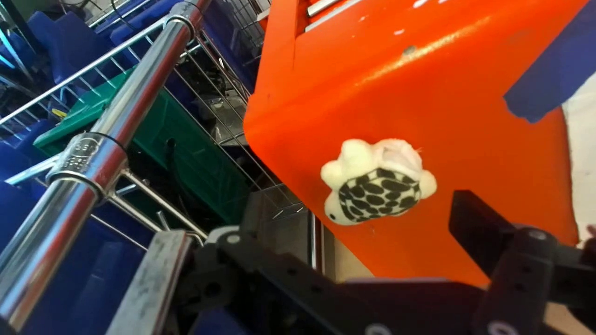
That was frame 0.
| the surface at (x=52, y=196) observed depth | 18.6 cm. |
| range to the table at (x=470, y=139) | 17.9 cm. |
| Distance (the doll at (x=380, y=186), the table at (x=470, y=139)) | 5.2 cm. |
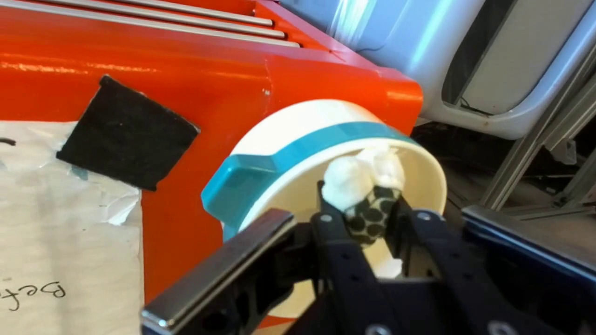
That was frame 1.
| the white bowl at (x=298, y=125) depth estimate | 16.4 cm. |
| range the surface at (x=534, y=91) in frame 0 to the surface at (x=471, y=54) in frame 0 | 3.7 cm. |
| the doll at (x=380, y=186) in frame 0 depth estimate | 18.5 cm. |
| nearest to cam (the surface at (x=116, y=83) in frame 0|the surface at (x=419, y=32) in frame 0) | The surface at (x=419, y=32) in frame 0. |
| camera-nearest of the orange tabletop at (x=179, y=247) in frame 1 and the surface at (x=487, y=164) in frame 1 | The orange tabletop at (x=179, y=247) in frame 1. |
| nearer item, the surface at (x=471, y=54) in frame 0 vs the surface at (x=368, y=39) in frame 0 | The surface at (x=471, y=54) in frame 0. |
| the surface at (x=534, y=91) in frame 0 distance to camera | 15.8 cm. |
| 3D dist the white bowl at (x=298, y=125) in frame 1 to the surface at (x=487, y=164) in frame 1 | 134.6 cm. |
